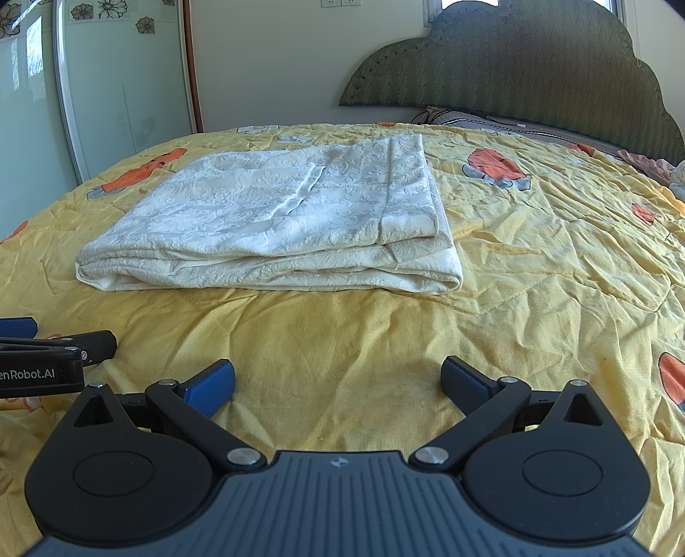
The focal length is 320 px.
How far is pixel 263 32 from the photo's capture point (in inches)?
43.73

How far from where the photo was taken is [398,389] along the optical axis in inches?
5.56

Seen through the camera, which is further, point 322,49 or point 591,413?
point 322,49

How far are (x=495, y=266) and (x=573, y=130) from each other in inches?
61.56

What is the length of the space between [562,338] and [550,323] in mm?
13

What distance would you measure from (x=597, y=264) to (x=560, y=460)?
0.827 feet

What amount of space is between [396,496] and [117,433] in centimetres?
6.0

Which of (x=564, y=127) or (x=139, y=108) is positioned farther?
(x=564, y=127)

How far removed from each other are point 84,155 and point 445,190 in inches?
43.70

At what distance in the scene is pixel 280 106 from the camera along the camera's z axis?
4.408 feet

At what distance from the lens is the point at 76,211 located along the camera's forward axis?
0.356 metres

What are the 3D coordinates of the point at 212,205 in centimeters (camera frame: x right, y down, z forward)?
(-11.1, -7.3, 26.1)

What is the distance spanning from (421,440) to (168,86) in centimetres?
162.8

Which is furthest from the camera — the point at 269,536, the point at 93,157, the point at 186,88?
the point at 186,88

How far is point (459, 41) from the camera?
1002 millimetres

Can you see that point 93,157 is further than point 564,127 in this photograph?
No

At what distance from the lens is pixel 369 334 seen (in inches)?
6.65

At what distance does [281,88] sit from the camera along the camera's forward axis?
128.6 cm

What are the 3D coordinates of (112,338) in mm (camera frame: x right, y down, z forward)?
(-138, 31, 158)

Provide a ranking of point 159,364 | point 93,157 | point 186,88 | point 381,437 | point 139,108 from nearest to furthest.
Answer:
1. point 381,437
2. point 159,364
3. point 93,157
4. point 139,108
5. point 186,88

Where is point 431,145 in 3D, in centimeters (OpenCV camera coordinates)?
(16.0, -24.7, 50.2)

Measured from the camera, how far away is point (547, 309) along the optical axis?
0.174 m

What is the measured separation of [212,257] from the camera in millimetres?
182
